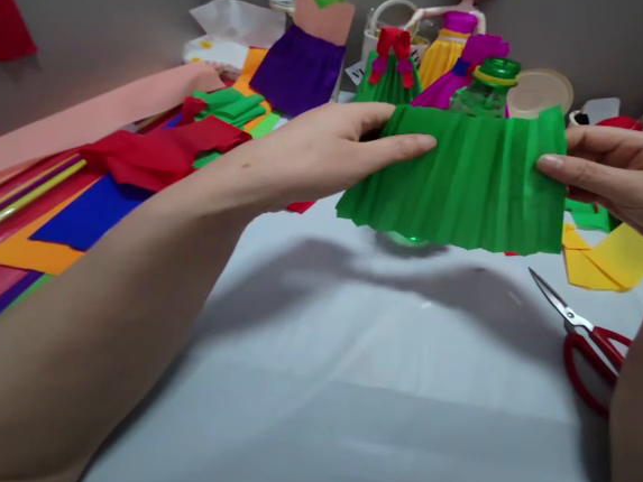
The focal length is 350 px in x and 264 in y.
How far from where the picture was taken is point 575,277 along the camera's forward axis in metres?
0.346

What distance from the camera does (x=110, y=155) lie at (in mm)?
372

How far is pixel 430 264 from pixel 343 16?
0.423 meters

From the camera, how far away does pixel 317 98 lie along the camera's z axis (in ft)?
1.562

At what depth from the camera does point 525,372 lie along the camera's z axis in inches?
11.21

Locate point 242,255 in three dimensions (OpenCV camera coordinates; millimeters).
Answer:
(-71, 14, 356)

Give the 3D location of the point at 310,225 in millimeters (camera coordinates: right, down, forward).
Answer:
(-10, -24, 386)

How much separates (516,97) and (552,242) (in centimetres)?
46.5

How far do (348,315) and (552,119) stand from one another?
25.3 centimetres

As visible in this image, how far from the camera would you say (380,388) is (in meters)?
0.279

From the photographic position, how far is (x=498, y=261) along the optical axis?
358 mm

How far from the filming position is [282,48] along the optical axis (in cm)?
46.0

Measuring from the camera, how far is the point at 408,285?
33.7 cm

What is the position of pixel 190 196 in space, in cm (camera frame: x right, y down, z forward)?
(-5.7, -2.8, 16.8)

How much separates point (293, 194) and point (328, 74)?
403 millimetres

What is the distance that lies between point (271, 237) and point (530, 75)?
52.3cm

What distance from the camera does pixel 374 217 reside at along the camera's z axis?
0.268 meters
